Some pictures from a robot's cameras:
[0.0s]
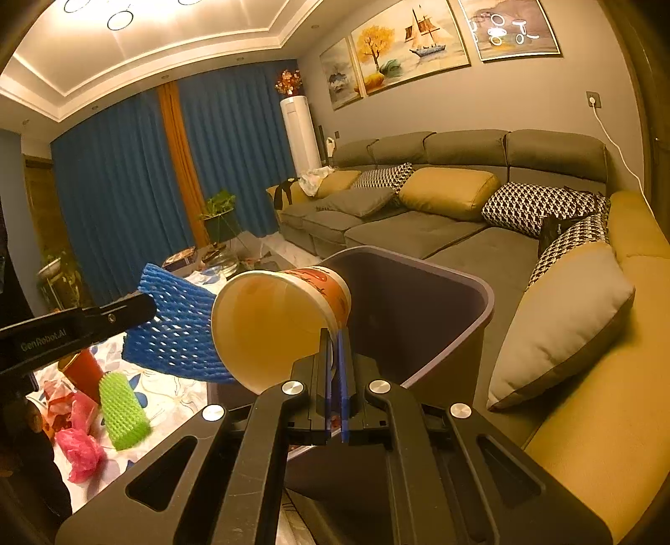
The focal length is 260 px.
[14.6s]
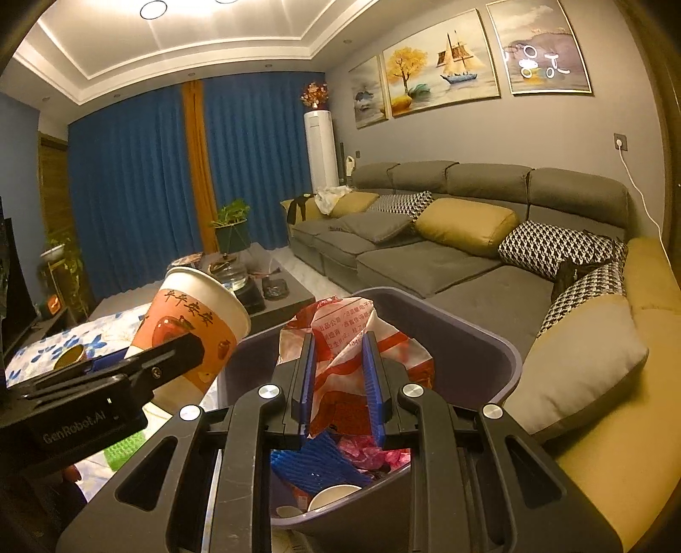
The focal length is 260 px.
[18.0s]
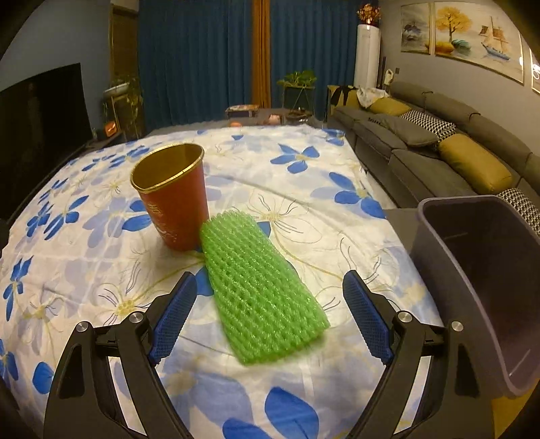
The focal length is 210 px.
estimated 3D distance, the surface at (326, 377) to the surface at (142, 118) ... 317.5 cm.
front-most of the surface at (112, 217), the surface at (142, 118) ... The surface at (112, 217).
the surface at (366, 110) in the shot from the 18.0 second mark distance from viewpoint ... 198.1 cm.
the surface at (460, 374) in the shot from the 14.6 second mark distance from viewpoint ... 23.0 cm.
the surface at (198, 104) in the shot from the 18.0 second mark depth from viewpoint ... 267.1 cm.
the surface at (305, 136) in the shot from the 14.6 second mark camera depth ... 311.6 cm.
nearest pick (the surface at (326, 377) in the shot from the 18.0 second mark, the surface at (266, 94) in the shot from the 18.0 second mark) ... The surface at (326, 377) in the shot from the 18.0 second mark.
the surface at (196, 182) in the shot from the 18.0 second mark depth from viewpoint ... 14.7 cm.
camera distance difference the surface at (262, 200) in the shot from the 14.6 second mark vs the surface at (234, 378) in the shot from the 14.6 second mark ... 286.9 cm.
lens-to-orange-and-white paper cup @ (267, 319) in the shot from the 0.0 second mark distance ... 13.6 cm.
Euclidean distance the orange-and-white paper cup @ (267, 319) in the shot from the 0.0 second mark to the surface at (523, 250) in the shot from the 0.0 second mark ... 108.2 cm.
